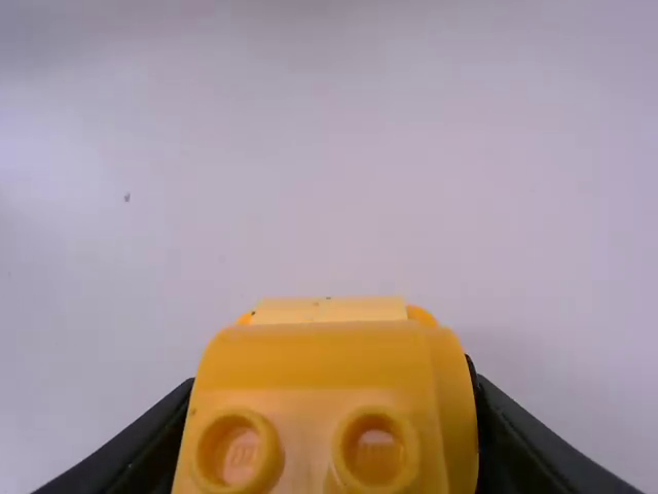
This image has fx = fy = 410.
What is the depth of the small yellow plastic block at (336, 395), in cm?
7.1
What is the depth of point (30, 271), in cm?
14.7
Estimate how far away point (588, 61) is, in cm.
17.8
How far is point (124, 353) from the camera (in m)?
0.125
